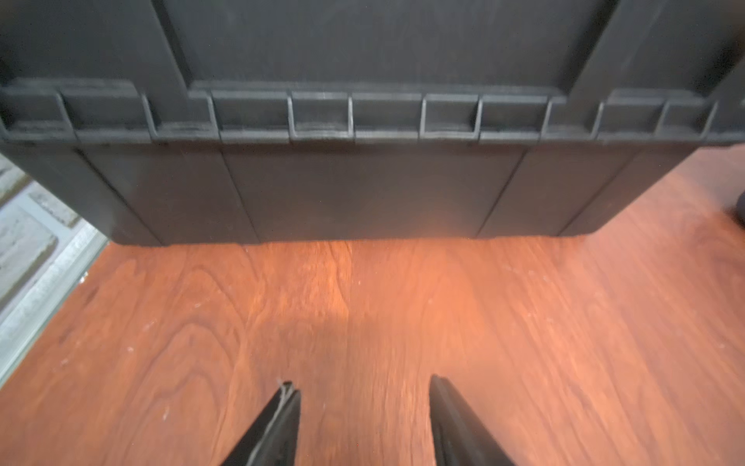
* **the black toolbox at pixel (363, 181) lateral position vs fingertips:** 0.3 centimetres to the left
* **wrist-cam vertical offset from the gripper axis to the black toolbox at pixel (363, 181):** 4.5 centimetres up
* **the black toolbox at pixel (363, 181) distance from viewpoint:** 15.2 centimetres
